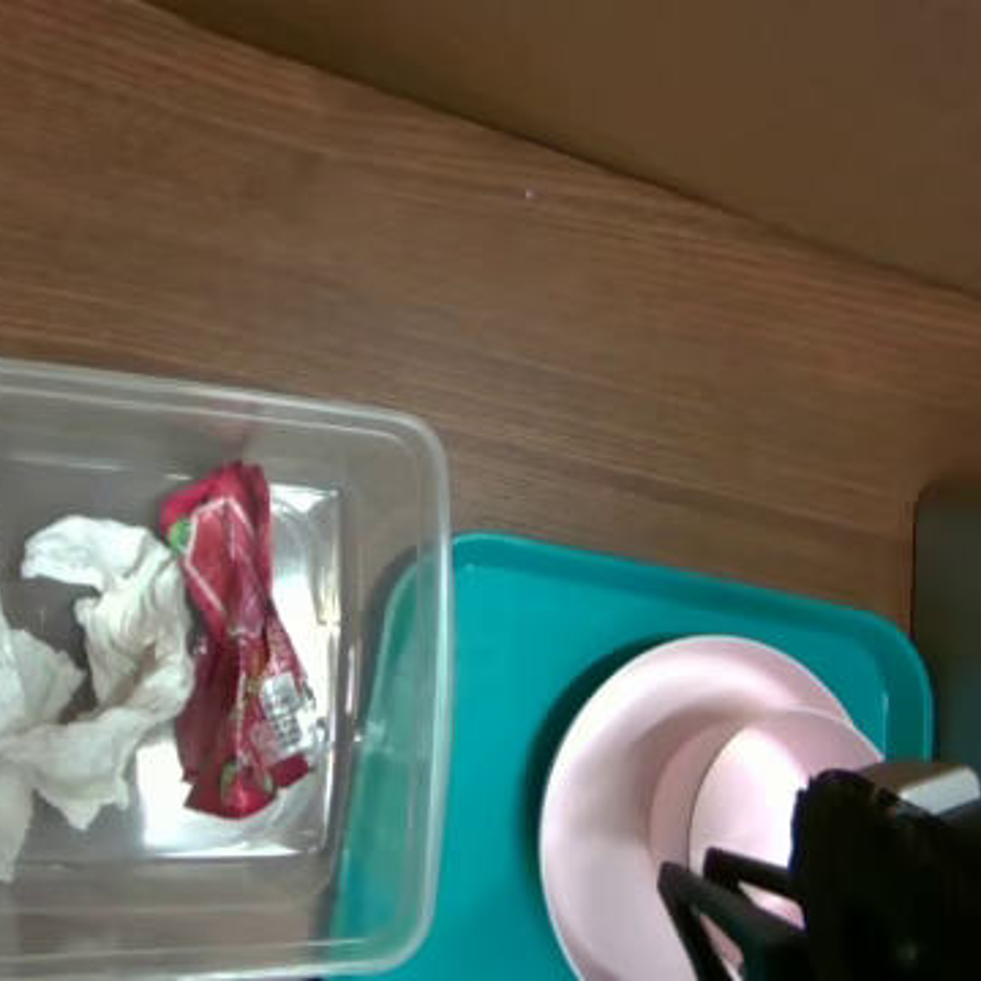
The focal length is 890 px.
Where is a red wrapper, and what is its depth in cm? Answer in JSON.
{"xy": [232, 641], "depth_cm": 35.1}
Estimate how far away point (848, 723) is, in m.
0.427
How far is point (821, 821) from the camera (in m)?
0.091
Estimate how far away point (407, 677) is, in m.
0.374
